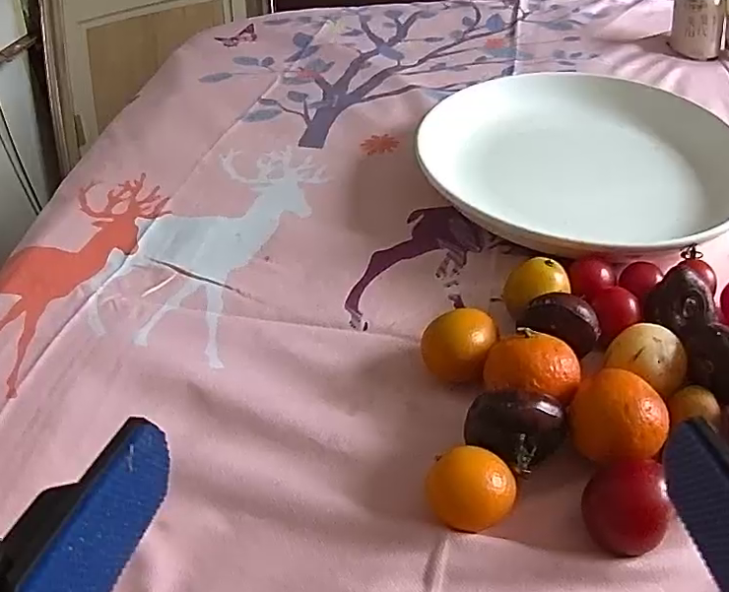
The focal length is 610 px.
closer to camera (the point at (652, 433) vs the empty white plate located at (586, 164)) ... point at (652, 433)
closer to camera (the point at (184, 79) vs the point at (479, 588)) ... point at (479, 588)
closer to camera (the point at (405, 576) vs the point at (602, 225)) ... point at (405, 576)
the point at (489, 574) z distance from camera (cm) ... 22.0
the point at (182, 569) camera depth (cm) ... 23.8
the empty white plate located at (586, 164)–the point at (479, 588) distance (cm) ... 34.0
